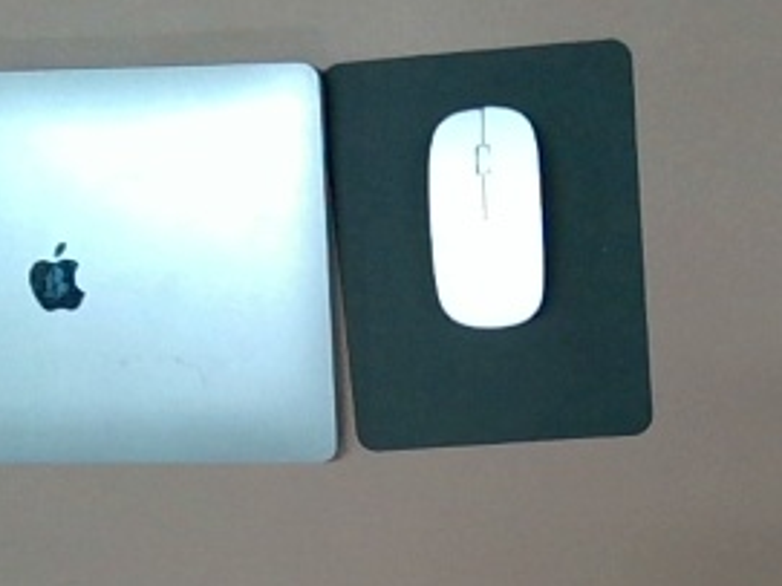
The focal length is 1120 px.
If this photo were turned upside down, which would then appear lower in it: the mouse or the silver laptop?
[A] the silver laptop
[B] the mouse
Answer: B
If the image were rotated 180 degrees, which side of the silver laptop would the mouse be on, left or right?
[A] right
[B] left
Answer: B
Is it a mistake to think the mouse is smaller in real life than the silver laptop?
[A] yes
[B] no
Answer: B
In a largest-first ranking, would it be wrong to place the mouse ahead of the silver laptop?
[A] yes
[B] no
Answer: A
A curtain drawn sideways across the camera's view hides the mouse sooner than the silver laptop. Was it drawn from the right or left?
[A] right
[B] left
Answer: A
